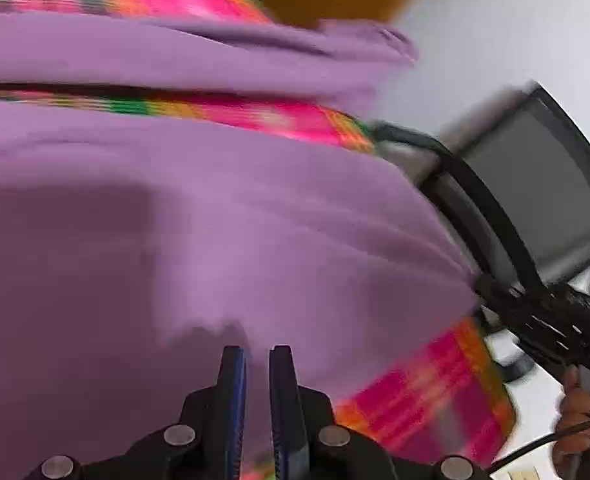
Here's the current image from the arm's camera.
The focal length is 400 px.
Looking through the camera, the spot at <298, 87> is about 25.3 cm away.
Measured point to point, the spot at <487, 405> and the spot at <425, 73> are 101.2 cm apart.
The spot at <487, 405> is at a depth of 23.2 cm.
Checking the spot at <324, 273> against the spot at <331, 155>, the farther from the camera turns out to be the spot at <331, 155>.
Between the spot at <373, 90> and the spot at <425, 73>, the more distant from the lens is the spot at <425, 73>.
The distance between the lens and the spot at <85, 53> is 15.9 cm.
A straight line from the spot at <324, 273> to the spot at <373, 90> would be 19.4 cm long.
